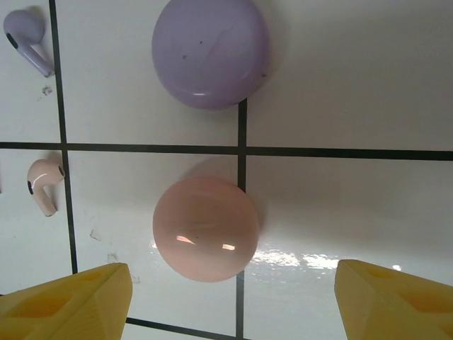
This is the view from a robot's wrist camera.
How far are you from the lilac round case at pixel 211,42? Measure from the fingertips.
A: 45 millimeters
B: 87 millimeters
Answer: B
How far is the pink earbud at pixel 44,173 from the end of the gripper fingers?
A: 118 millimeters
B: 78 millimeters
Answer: A
